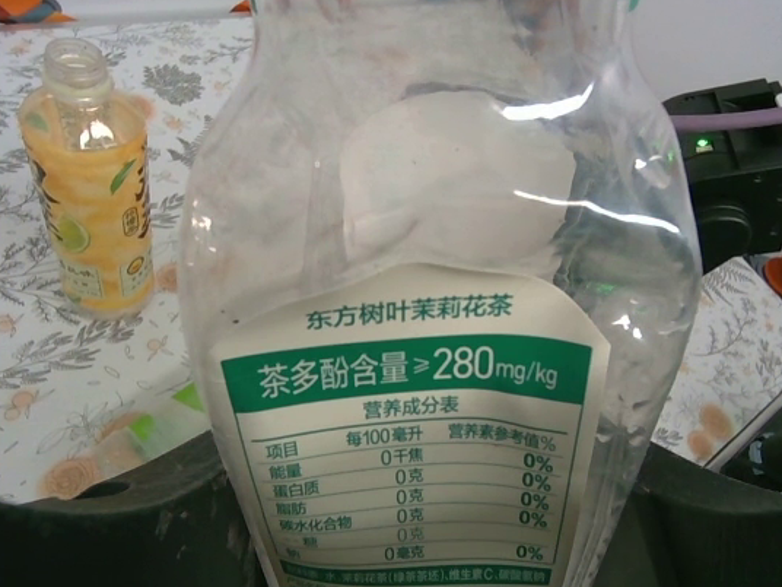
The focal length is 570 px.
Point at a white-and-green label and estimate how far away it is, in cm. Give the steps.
Position in the image: (416, 406)
Edges: (236, 462), (588, 459)
Apparent size = √((588 - 236)² + (462 - 459)²) = 352 px
Actual size ≈ 4.7 cm
Distance from the camera = focal length × actual size / apparent size = 570 × 4.7 / 352 = 7.6 cm
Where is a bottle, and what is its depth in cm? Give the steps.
Position in the image: (82, 126)
Edges: (38, 192), (147, 164)
Apparent size = √((147 - 38)² + (192 - 164)²) = 113 px
Actual size ≈ 6.1 cm
Distance from the camera = focal length × actual size / apparent size = 570 × 6.1 / 113 = 30.8 cm
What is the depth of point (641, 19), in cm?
82.9
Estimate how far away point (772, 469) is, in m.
0.532
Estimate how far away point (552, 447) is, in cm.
7.6
